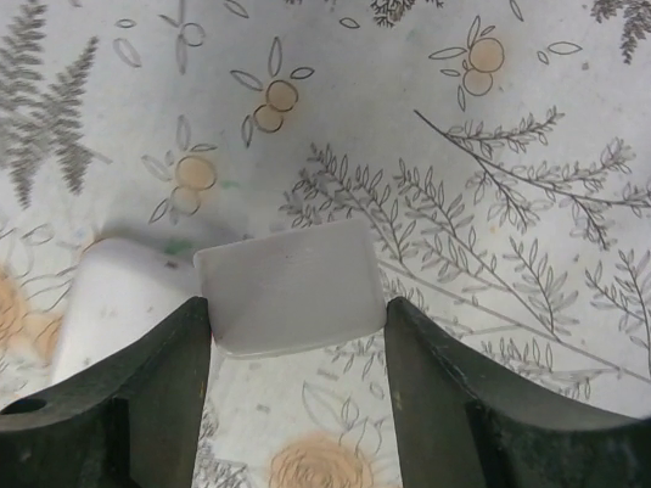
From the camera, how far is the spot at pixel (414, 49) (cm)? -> 15.4
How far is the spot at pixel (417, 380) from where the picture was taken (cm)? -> 10.5
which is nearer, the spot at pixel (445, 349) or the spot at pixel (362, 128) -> spot at pixel (445, 349)
